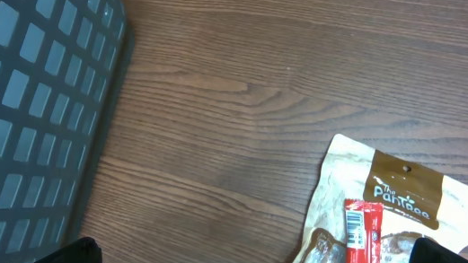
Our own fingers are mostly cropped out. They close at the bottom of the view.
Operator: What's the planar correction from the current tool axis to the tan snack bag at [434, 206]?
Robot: right by 17.1 centimetres, down by 9.3 centimetres
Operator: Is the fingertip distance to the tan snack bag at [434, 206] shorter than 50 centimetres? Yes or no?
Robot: yes
